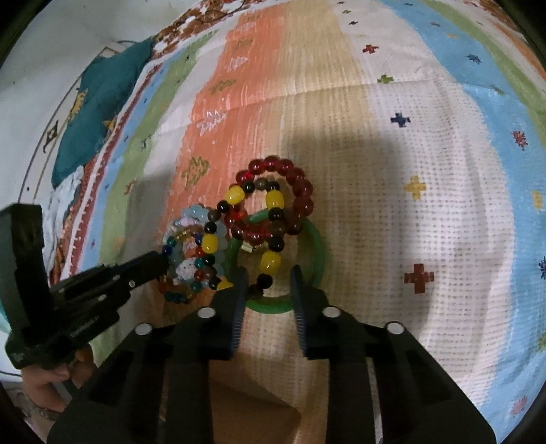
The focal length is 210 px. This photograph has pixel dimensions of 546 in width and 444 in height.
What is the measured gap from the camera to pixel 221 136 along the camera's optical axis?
201 millimetres

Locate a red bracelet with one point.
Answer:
(273, 164)

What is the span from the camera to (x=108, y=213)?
27.6 centimetres

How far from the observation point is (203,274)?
14.9cm

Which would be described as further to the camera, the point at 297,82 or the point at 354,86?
the point at 297,82

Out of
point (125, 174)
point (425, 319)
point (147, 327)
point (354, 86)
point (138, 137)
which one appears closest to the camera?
point (147, 327)

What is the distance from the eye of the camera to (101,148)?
41.8 centimetres

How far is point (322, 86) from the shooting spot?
167 mm

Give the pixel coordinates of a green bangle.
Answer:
(317, 249)

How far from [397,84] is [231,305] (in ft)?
0.699

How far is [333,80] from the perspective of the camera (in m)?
0.164

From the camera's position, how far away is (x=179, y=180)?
0.208 m

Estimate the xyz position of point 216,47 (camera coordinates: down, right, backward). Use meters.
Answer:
(-0.352, -0.111, -0.300)

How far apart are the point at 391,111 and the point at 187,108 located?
259 millimetres

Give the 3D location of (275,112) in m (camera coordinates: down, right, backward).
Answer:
(-0.106, 0.003, -0.181)

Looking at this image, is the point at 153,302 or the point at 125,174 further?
the point at 125,174

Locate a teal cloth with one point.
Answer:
[95, 113]

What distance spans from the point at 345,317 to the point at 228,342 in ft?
0.152

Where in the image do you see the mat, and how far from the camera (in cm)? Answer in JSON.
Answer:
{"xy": [409, 170], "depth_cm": 11.8}

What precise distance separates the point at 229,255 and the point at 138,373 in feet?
0.370

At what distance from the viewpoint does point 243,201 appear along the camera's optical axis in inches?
6.41
